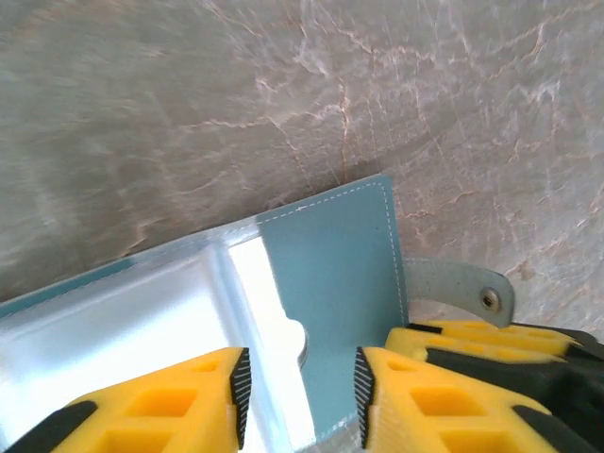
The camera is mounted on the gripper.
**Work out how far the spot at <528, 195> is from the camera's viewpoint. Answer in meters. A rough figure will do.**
~0.21 meters.

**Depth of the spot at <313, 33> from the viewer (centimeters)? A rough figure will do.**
~14 centimeters.

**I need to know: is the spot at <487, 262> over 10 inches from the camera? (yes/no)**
No.

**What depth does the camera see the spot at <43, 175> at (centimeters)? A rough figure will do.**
~11 centimeters.

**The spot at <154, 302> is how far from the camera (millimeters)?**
~124 millimeters.

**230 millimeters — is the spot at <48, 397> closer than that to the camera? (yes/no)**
Yes.

